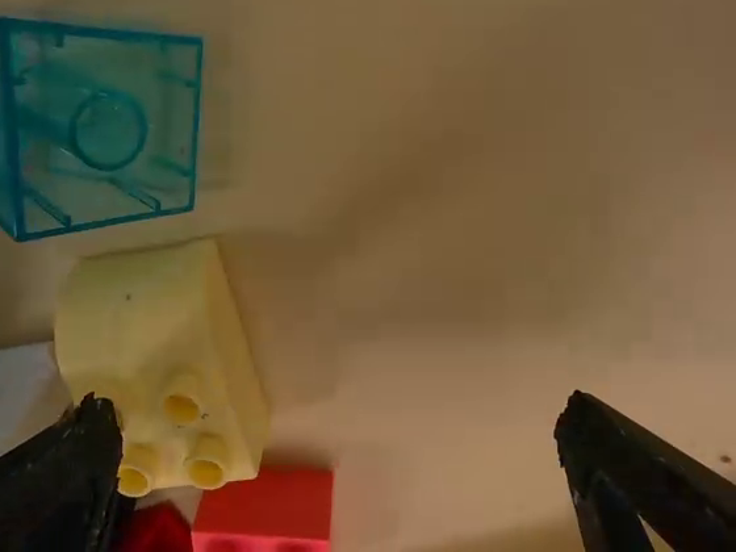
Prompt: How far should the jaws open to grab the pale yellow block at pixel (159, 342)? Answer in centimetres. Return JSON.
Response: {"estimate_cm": 4.0}

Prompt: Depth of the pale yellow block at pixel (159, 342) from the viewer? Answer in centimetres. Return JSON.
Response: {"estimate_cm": 10.5}

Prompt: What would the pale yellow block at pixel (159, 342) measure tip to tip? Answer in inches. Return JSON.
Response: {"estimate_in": 2.2}

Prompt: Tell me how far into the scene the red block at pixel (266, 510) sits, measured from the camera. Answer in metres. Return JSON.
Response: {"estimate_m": 0.124}

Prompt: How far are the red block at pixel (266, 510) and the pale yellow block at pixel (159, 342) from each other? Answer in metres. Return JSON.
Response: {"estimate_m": 0.052}

